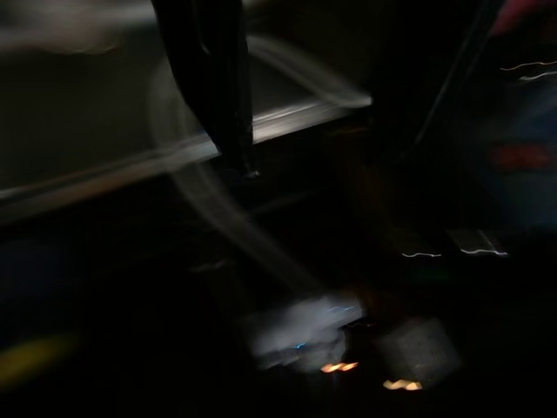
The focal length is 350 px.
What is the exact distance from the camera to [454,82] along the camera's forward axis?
0.07 m

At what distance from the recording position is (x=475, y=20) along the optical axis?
63mm

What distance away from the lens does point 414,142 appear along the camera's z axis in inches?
3.36
